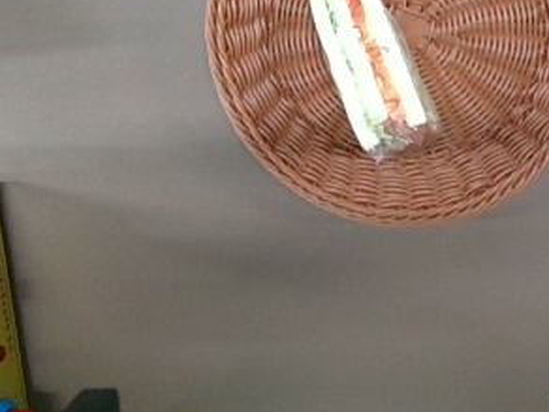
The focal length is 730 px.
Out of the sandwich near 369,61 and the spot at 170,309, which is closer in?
The sandwich near 369,61 is closer to the camera.
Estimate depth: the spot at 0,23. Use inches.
The camera is 24.4 in from the spot at 0,23.
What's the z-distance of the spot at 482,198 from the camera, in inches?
21.4 in.
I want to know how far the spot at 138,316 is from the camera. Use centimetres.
The depth is 68.7 cm.
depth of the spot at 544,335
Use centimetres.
Estimated at 63.2 cm.
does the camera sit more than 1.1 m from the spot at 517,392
No.
